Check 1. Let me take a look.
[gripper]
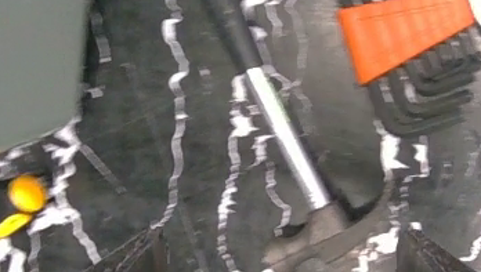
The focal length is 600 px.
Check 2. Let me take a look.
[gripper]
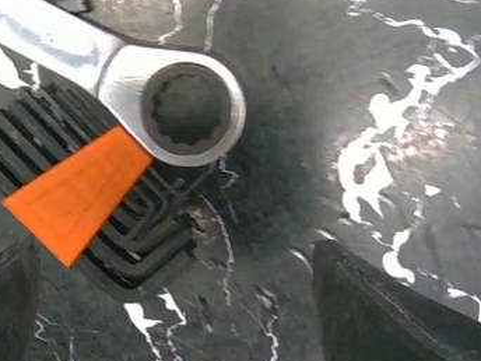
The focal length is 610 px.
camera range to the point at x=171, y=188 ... 197 millimetres
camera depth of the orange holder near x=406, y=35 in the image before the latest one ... 232 millimetres
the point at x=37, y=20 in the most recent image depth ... 180 millimetres
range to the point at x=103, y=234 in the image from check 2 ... 204 millimetres
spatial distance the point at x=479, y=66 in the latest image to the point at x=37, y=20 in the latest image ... 137 millimetres
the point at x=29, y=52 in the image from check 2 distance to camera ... 182 millimetres
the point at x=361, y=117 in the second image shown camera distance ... 198 millimetres
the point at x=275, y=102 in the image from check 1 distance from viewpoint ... 254 millimetres
